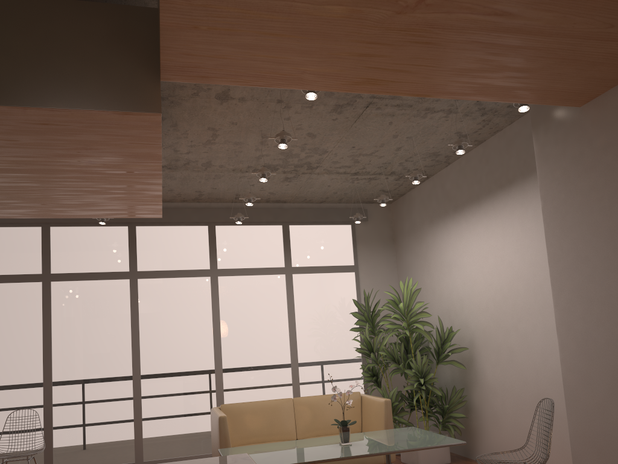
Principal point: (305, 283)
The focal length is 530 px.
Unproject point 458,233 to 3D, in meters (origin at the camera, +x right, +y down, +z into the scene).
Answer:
(1.77, -0.58, 6.15)

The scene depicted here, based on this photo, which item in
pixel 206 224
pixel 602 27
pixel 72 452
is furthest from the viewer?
pixel 206 224

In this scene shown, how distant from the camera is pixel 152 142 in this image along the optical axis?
306 centimetres

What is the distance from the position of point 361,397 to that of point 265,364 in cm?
154

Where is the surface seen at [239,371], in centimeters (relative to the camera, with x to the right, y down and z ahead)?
(-86, 115, 700)

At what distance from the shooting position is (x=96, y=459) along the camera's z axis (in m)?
6.43

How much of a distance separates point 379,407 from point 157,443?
9.50 ft

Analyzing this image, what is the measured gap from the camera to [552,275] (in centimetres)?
369

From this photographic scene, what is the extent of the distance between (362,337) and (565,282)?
3.27m

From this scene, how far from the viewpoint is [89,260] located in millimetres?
6698

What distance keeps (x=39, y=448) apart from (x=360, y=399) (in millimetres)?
3825

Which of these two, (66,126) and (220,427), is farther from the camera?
(220,427)

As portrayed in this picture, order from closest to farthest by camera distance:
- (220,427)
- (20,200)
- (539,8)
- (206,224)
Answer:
(539,8)
(20,200)
(220,427)
(206,224)

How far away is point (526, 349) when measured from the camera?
5.07 m

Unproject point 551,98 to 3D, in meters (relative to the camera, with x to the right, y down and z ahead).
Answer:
(1.50, -1.13, 3.25)

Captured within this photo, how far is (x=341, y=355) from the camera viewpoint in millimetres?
7382

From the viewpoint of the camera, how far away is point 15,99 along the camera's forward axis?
8.30ft

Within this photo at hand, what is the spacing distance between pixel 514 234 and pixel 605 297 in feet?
6.60

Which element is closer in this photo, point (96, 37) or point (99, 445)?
point (96, 37)

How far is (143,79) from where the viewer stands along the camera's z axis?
8.85 ft

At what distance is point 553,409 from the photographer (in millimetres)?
3788

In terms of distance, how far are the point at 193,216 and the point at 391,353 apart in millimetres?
3144

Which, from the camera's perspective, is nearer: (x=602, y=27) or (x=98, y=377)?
(x=602, y=27)
